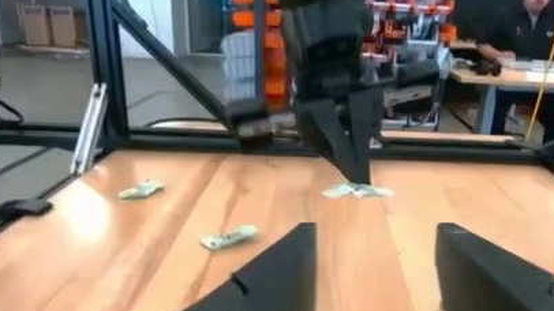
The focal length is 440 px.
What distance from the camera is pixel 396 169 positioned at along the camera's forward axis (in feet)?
2.20

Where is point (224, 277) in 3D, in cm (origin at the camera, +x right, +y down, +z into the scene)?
(-4.6, 11.1, 40.9)

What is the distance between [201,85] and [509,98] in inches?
90.31

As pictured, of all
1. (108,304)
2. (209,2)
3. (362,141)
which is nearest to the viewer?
(362,141)

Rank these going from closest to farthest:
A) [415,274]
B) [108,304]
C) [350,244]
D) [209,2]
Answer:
[108,304], [415,274], [350,244], [209,2]

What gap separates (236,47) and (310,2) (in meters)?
2.33

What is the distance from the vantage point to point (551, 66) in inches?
89.13

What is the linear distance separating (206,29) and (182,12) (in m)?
0.30

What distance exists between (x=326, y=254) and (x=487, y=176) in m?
0.35

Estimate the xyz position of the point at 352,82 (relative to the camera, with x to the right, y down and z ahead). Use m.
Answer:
(0.063, -0.060, 0.362)

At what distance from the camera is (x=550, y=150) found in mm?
682

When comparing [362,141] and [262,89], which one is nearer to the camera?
[362,141]

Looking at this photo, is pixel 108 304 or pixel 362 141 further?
pixel 108 304

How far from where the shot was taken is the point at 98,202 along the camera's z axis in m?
0.56

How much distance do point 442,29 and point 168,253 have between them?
6.921 ft

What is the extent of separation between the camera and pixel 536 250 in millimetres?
444

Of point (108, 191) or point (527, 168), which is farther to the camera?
point (527, 168)

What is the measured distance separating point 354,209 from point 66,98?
3750 millimetres

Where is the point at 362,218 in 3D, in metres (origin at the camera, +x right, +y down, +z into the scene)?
(0.102, 0.075, 0.516)

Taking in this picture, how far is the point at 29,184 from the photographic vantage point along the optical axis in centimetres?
271.6

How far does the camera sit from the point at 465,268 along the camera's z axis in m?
0.08

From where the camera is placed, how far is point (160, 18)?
4970mm

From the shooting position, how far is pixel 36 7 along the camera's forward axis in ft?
16.74
